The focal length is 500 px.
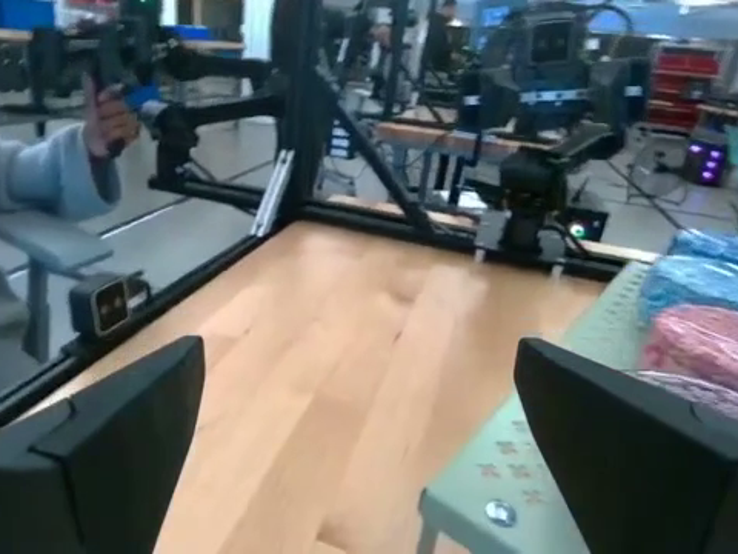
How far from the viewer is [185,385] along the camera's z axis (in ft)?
0.299

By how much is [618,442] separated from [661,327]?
15.7cm

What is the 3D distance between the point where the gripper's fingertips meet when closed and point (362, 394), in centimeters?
32.1

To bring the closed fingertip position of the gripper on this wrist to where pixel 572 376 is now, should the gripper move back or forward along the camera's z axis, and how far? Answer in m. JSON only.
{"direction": "back", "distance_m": 0.020}

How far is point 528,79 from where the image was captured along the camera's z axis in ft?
1.824

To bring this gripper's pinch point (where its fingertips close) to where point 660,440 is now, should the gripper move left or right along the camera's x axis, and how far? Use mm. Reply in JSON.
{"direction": "right", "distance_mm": 40}

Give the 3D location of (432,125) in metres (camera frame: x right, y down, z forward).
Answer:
(0.248, -0.606, 2.026)

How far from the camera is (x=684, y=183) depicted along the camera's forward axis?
4863 mm

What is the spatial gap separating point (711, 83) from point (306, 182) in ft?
17.059

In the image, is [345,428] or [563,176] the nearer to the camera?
[345,428]

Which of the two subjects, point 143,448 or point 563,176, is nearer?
point 143,448

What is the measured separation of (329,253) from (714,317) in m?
0.521

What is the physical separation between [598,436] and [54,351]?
450 millimetres

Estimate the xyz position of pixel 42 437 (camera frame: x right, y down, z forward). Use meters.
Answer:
(-0.042, 0.020, 0.059)

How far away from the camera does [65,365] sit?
0.388 m

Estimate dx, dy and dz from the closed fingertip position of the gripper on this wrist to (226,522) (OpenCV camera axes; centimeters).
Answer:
(-8.4, 12.7, 17.8)

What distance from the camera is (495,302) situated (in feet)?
2.040

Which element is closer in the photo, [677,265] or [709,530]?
[709,530]

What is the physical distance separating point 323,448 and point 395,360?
0.140 m

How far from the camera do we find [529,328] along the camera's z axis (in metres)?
0.574

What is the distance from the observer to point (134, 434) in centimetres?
7.2

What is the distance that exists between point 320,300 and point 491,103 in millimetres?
283

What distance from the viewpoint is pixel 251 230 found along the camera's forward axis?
72.5cm

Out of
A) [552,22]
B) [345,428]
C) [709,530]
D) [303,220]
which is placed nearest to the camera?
[709,530]

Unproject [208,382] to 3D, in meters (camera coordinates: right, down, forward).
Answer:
(-0.133, 0.087, 0.402)

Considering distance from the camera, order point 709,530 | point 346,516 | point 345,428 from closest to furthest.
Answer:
point 709,530 < point 346,516 < point 345,428

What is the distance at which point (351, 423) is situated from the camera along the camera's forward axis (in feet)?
1.262
